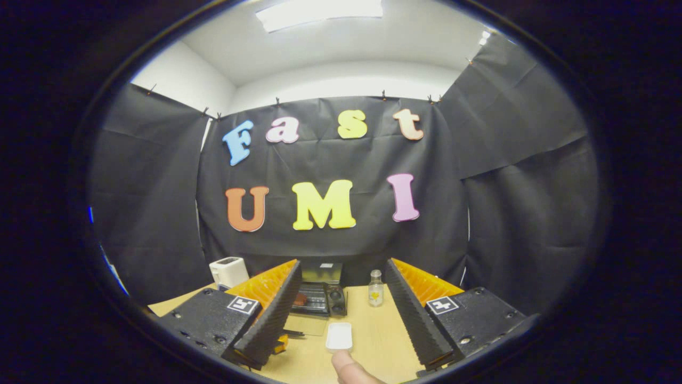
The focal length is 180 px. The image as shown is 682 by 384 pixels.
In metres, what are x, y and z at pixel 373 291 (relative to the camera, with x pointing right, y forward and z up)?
(0.122, 0.553, -0.415)

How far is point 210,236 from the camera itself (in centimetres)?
88.3

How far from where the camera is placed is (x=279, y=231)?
0.929 m

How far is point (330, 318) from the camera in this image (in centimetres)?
48.7

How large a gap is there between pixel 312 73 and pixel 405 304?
1.995m

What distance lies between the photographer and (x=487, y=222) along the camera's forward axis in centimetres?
64.6

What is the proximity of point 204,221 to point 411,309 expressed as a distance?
49.34 inches

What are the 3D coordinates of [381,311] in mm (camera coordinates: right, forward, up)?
(155, 510, -513)

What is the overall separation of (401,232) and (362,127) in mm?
790

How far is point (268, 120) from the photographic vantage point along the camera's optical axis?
3.391ft

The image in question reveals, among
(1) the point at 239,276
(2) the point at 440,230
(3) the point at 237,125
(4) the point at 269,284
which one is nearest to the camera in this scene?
(4) the point at 269,284

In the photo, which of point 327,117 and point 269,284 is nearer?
point 269,284

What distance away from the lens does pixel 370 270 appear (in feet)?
2.863

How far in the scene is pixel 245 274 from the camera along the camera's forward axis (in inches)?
29.62

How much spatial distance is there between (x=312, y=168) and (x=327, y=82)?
1013mm

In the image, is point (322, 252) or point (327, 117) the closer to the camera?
point (322, 252)

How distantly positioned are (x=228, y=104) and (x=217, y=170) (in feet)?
3.894

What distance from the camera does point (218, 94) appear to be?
123.2 centimetres

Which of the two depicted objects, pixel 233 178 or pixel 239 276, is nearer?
pixel 239 276

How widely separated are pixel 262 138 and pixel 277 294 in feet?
3.816

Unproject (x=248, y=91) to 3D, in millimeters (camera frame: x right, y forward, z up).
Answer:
(-1073, 1395, 1357)

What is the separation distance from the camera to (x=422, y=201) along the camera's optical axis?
91.6 centimetres

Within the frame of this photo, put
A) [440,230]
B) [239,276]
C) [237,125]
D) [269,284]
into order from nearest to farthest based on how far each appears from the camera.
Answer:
[269,284] → [239,276] → [440,230] → [237,125]
